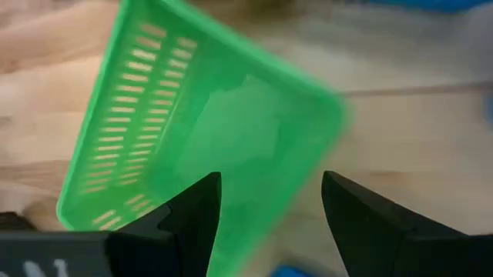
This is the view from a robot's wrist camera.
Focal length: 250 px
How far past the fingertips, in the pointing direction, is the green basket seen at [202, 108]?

0.069 meters

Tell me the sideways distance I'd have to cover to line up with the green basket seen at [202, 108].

Left 0.041 meters

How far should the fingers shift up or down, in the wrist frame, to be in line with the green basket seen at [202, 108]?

Up 0.016 meters

